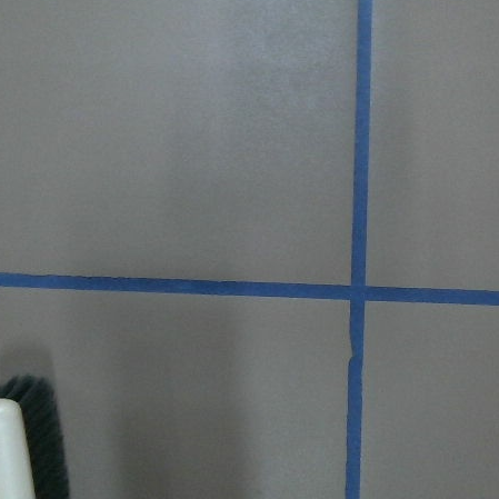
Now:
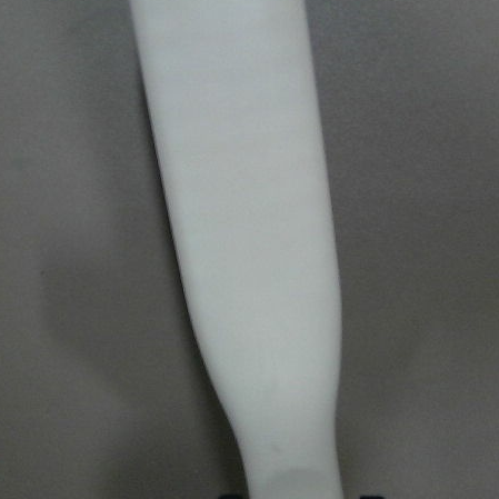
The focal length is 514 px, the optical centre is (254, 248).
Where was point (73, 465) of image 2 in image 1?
out of view
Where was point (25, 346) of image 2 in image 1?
out of view
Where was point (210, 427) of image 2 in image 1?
out of view
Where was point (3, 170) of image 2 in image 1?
out of view
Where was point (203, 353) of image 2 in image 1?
out of view
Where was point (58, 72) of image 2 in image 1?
out of view
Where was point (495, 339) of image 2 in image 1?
out of view
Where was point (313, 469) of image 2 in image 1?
out of view
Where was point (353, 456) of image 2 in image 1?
out of view
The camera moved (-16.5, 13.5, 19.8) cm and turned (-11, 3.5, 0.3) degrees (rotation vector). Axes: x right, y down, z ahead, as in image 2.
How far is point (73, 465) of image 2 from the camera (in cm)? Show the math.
In image 1: out of view, so can't triangulate
Estimated depth ≈ 19.2 cm
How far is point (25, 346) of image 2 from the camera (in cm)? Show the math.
In image 1: out of view, so can't triangulate
Estimated depth ≈ 18.5 cm
